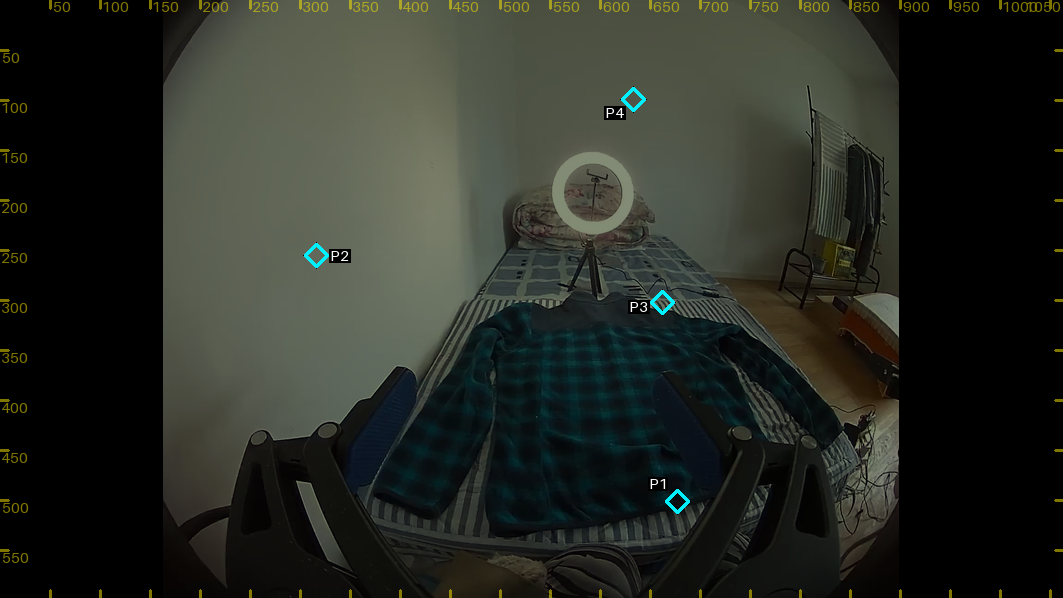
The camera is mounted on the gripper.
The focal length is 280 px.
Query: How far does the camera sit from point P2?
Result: The depth is 29.7 cm.
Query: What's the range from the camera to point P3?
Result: Maybe 87.4 cm.
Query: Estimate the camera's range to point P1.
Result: 28.7 cm from the camera.
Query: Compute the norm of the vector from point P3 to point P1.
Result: My estimate is 68.3 cm.
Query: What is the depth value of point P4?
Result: 145.7 cm or so.
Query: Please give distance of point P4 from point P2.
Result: Estimated: 193.2 cm.
